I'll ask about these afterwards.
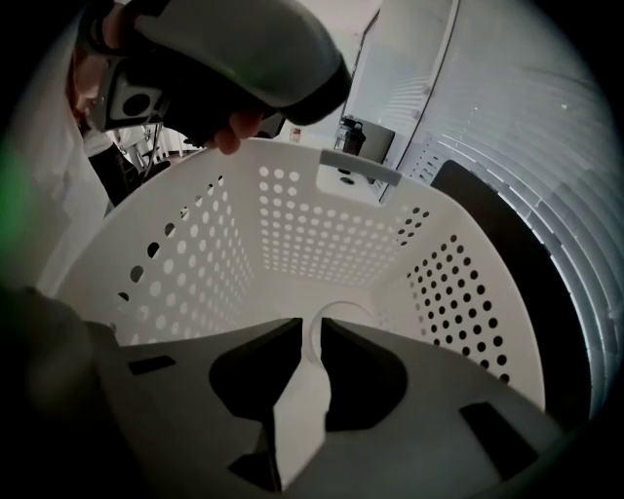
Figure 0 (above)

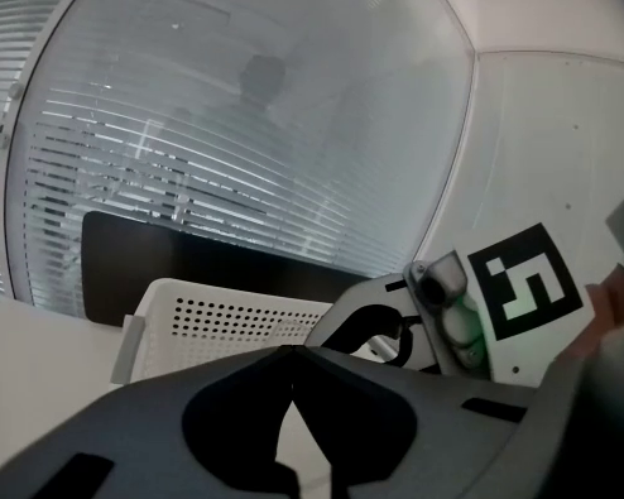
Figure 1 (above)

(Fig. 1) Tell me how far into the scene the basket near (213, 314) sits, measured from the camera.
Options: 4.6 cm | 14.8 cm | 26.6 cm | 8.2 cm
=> 26.6 cm
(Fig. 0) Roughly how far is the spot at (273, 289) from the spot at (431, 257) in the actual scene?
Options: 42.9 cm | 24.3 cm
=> 24.3 cm
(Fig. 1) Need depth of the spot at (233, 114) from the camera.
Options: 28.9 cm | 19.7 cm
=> 28.9 cm
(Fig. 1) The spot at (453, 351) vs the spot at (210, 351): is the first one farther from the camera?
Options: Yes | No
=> No
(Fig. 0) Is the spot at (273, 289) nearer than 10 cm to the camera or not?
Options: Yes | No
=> No
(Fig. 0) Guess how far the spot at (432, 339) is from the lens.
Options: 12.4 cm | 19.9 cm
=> 12.4 cm
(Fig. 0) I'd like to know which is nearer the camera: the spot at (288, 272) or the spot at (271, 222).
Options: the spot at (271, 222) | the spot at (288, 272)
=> the spot at (271, 222)
